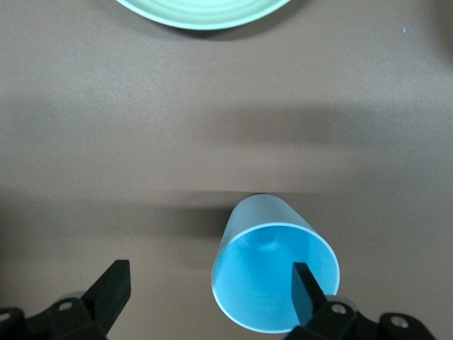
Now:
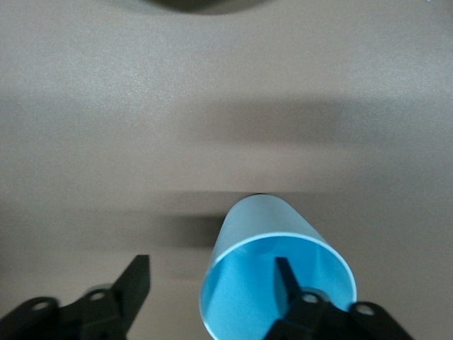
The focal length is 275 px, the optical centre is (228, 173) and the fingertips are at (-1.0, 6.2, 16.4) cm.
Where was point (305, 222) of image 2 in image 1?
[301, 218]
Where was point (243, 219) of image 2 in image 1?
[247, 214]
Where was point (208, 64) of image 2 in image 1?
[217, 82]
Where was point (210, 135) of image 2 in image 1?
[218, 142]
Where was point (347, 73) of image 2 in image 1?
[336, 90]
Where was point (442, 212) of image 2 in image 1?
[420, 210]
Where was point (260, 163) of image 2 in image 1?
[261, 167]
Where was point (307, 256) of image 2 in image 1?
[301, 246]
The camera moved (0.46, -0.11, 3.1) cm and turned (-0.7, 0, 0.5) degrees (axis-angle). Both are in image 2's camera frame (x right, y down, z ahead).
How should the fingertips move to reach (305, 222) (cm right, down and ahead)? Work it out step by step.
Match in image 1: (301, 218)
Lens distortion: small
Without the rotation = (301, 218) rotated by (0.7, 0, -0.5) degrees = (301, 214)
Parallax in y = 214 - 222 = -8 px, too small to triangulate
Estimated depth ≈ 16.5 cm
Right of the camera = (x - centre x) · depth / focal length = (305 - 228) · 16.5 / 275 = 4.6 cm
Down from the camera = (y - centre y) · depth / focal length = (222 - 173) · 16.5 / 275 = 2.9 cm
Offset = (right, down, depth) - fingertips = (4.6, 2.9, 16.5) - (-1.0, 6.2, 16.4) = (5.6, -3.3, 0.1) cm
Between the fingers? no
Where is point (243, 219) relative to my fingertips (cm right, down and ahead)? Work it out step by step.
Match in image 1: (247, 214)
Lens distortion: small
Without the rotation = (247, 214) rotated by (0.7, 0, -0.5) degrees = (247, 210)
Parallax in y = 210 - 219 = -9 px, too small to triangulate
Estimated depth ≈ 16.2 cm
Right of the camera = (x - centre x) · depth / focal length = (243 - 228) · 16.2 / 275 = 0.9 cm
Down from the camera = (y - centre y) · depth / focal length = (219 - 173) · 16.2 / 275 = 2.7 cm
Offset = (right, down, depth) - fingertips = (0.9, 2.7, 16.2) - (-1.0, 6.2, 16.4) = (1.9, -3.5, -0.2) cm
Between the fingers? no
